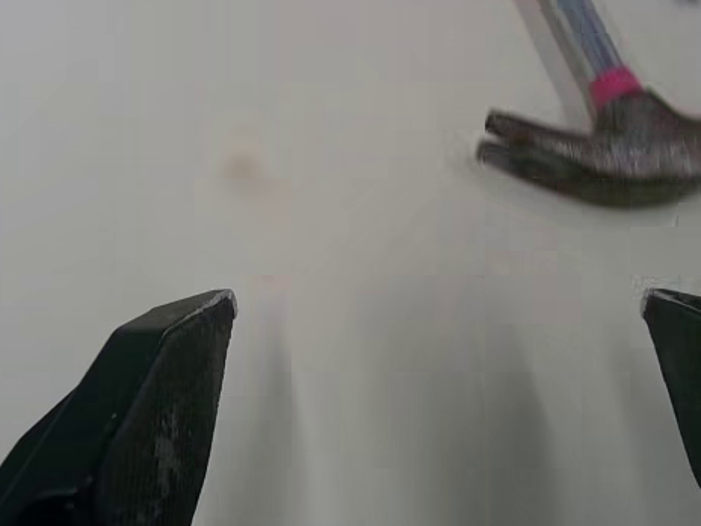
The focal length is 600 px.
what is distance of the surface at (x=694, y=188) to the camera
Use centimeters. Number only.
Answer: 12.8
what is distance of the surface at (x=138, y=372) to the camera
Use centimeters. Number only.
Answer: 7.0
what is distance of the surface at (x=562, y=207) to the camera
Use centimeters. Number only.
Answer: 13.9
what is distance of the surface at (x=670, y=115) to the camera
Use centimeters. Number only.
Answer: 13.2
